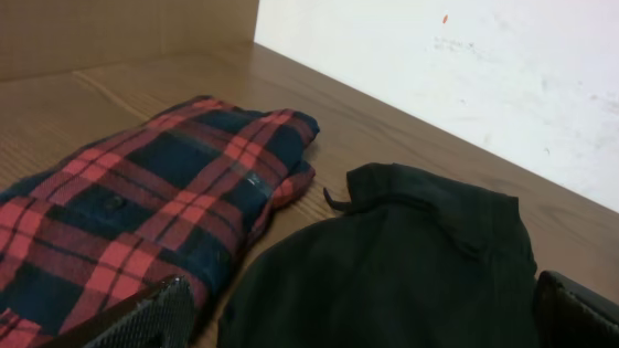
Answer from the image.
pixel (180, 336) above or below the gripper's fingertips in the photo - below
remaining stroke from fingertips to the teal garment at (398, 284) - 118 mm
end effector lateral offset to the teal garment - right 31 mm
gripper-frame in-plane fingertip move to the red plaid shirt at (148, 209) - left 138 mm / down 59 mm
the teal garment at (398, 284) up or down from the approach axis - down
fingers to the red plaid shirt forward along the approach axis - 130 mm
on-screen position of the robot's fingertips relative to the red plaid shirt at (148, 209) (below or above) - below
